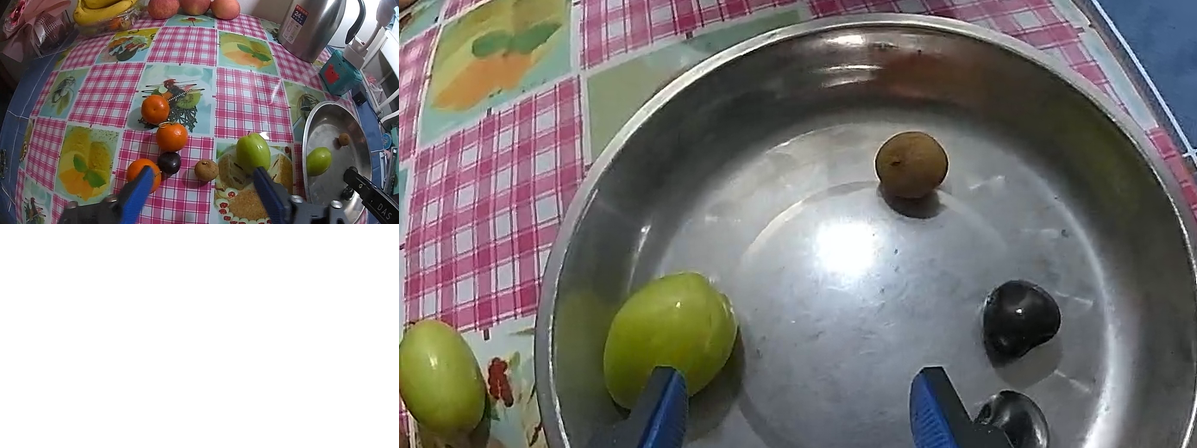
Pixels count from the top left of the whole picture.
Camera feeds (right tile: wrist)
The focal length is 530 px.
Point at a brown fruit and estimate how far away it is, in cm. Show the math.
Pixel: (911, 165)
Opposite edges: (878, 178), (946, 154)
Span in the image = sqrt((946 - 878)^2 + (178 - 154)^2) = 72 px
Physical span ≈ 2.6 cm
Depth = focal length * physical span / span in the image = 530 * 2.6 / 72 = 19.1 cm
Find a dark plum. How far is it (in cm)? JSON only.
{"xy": [1019, 317], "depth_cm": 15.6}
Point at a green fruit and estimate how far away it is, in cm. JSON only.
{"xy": [669, 340], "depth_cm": 15.9}
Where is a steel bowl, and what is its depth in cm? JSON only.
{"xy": [1177, 256], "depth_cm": 14.6}
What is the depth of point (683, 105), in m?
0.196
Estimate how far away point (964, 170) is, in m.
0.199
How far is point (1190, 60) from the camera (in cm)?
20.3
